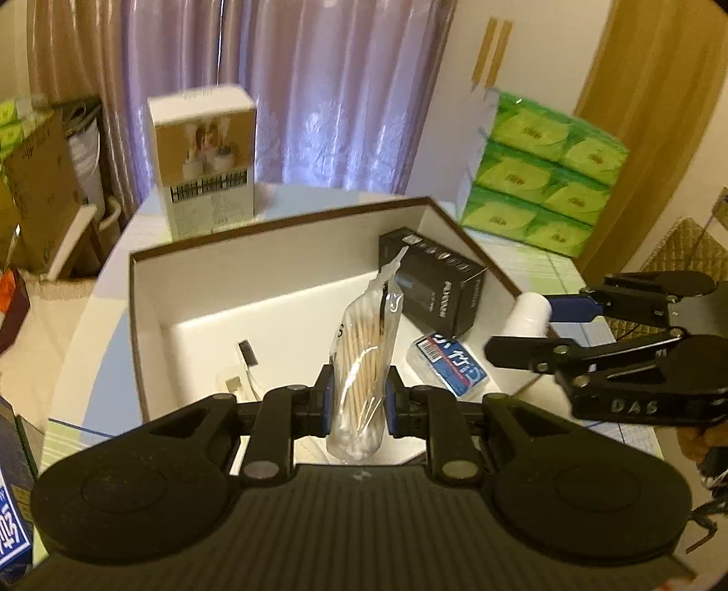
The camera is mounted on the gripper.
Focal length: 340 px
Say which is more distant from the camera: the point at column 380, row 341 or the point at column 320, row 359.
The point at column 320, row 359
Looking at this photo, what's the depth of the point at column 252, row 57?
100.7cm
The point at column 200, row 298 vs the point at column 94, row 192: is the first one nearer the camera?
Yes
